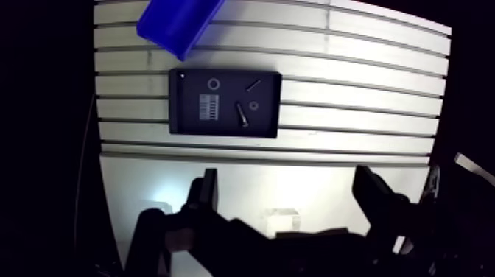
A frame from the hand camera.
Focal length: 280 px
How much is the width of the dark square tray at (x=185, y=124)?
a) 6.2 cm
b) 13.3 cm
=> b) 13.3 cm
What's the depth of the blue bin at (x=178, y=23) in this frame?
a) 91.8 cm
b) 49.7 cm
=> b) 49.7 cm
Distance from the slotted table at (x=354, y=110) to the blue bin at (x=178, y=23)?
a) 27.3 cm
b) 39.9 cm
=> b) 39.9 cm
